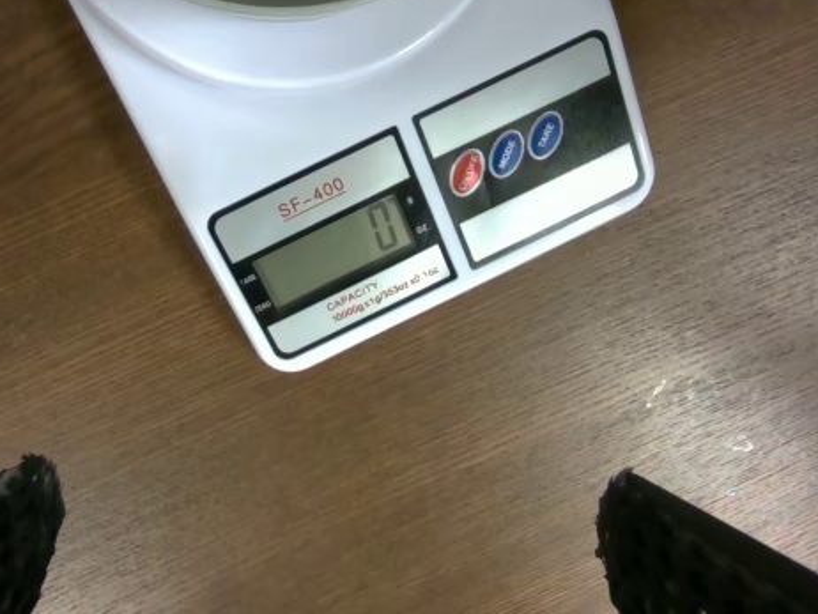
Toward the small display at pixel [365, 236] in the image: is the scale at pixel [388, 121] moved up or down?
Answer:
Down.
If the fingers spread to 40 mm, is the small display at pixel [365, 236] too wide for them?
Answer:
No.
